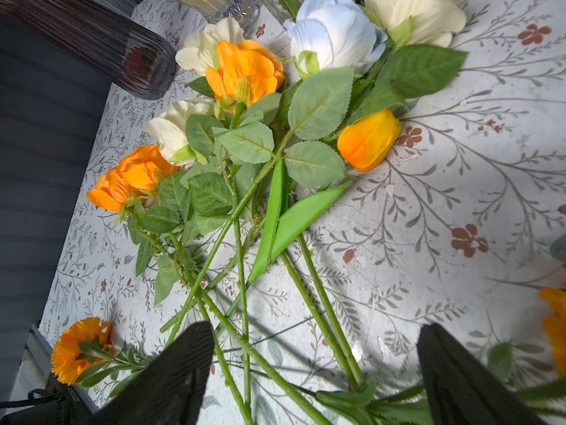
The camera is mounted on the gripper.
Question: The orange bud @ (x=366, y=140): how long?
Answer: approx. 1.7 in

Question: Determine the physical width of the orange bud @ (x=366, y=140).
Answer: approx. 1.2 in

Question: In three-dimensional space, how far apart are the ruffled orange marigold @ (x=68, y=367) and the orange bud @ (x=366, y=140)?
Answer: approx. 16.6 in

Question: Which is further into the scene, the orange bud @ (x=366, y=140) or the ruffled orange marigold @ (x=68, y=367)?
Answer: the ruffled orange marigold

